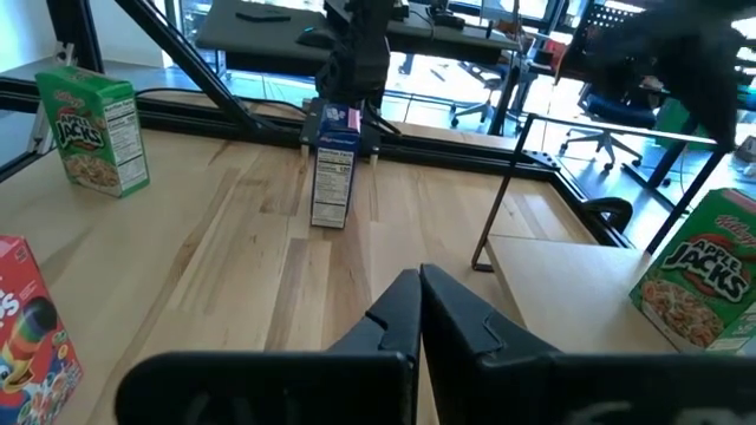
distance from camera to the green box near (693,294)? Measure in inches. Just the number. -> 11.9
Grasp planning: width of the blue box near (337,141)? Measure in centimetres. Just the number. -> 4.0
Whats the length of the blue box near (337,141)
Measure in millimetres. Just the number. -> 135
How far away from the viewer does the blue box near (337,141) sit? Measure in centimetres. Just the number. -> 38.2
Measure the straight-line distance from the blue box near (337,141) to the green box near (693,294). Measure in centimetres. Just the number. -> 33.5
